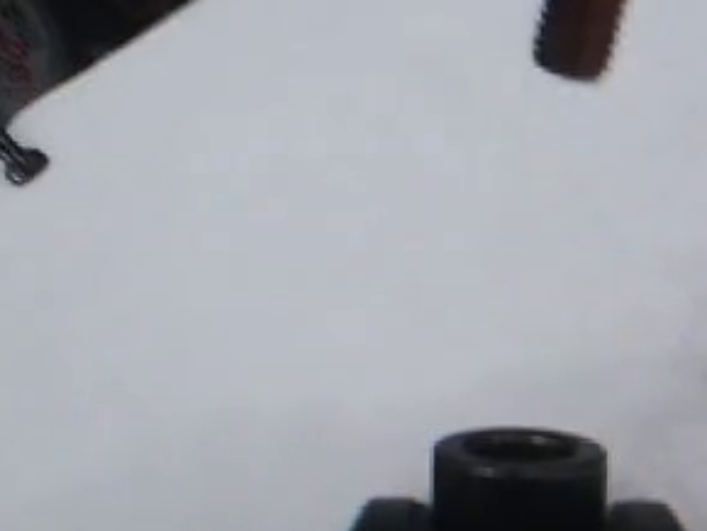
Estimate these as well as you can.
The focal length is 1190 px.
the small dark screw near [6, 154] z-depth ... 68.4 cm.
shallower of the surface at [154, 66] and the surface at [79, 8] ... The surface at [154, 66].
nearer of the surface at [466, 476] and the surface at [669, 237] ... The surface at [466, 476].
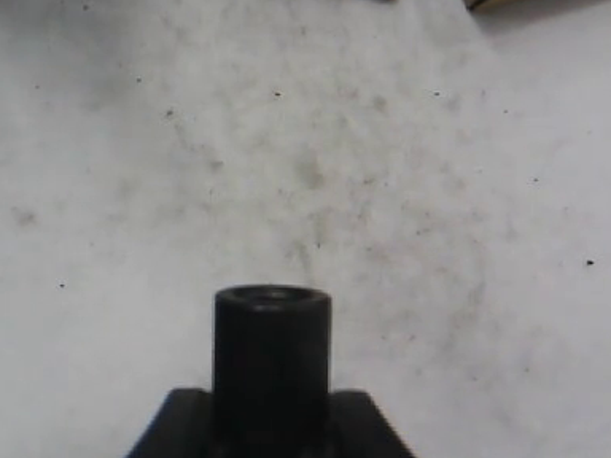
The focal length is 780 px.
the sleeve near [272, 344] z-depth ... 11.0 cm.
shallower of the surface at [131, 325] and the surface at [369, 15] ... The surface at [131, 325].
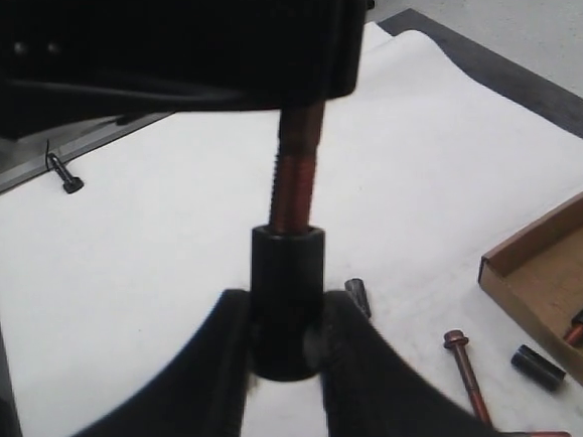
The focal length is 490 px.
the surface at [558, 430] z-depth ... 35.5 cm.
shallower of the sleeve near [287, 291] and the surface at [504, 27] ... The sleeve near [287, 291].
